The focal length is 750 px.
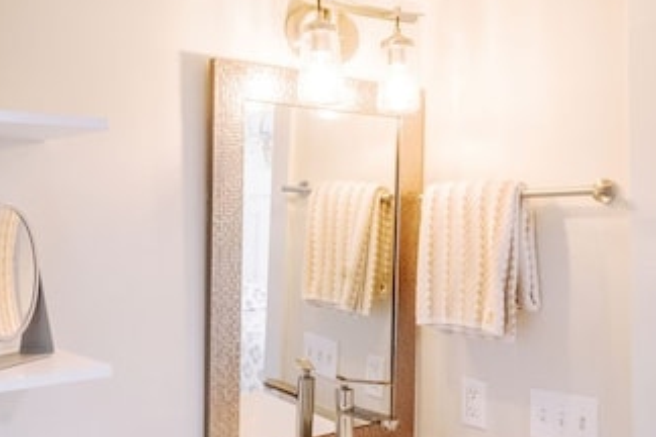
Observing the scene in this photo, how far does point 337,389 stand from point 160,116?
0.75m

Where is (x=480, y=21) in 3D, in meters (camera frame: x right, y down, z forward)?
(0.37, -0.47, 1.89)

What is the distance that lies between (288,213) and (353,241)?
22 centimetres

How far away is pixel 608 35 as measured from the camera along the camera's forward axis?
1.66 meters

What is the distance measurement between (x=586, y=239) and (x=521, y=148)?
0.27m

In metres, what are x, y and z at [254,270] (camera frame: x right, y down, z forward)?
(-0.16, 0.12, 1.64)

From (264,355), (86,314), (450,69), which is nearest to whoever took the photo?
(86,314)

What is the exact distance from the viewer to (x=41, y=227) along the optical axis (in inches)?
53.3

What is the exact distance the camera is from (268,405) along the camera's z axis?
65.3 inches

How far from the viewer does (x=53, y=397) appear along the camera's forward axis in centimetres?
134

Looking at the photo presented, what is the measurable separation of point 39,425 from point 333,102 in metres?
0.95

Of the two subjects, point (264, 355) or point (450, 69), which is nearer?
point (264, 355)

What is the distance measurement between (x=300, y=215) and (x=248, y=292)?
0.76 ft

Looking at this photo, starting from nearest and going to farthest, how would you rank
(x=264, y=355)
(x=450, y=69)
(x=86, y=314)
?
(x=86, y=314) → (x=264, y=355) → (x=450, y=69)

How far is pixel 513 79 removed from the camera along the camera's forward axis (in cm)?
182

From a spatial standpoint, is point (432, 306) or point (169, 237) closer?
point (169, 237)

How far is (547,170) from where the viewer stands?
1.74 metres

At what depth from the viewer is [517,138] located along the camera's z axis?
5.92 feet

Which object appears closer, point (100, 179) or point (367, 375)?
point (100, 179)

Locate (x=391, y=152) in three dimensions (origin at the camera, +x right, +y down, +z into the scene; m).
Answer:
(0.16, -0.16, 1.94)

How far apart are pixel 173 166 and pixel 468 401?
37.0 inches

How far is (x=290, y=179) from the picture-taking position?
1.73 m

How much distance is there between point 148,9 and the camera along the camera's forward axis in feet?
4.97
